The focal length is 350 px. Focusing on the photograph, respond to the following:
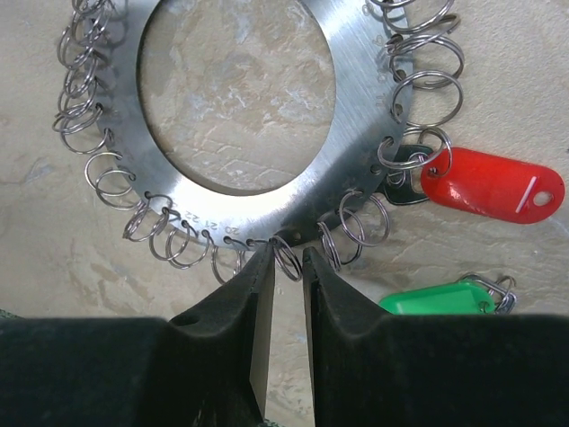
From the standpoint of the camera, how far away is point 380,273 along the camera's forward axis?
0.155 m

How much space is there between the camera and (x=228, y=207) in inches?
6.45

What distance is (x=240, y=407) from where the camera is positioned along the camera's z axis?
0.072 m

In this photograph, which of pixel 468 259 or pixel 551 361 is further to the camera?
pixel 468 259

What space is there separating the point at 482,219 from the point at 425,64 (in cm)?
6.2

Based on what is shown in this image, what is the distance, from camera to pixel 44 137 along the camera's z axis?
185mm

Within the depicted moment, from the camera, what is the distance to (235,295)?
9.2 cm

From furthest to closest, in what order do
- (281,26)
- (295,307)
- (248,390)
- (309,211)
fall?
(295,307)
(309,211)
(281,26)
(248,390)

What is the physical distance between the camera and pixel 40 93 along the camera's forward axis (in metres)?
0.176

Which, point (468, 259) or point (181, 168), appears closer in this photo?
point (468, 259)

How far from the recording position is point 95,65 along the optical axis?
15.5cm

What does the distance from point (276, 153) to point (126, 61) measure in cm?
7.7

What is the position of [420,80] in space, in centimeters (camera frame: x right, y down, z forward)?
(4.8, -4.7, 12.4)

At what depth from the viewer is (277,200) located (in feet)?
0.510

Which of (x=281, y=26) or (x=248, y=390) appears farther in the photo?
(x=281, y=26)

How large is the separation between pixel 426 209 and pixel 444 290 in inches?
1.40

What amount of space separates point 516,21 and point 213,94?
0.111 meters

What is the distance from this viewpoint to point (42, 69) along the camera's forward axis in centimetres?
17.1

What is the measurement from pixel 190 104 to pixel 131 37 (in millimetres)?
37

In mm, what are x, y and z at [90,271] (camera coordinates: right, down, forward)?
(-116, 35, 211)

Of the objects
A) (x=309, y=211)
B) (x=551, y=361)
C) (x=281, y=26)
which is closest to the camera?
(x=551, y=361)

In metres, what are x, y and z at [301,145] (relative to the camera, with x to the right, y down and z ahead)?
(0.007, -0.028, 0.146)

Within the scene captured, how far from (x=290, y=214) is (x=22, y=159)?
15.5 centimetres
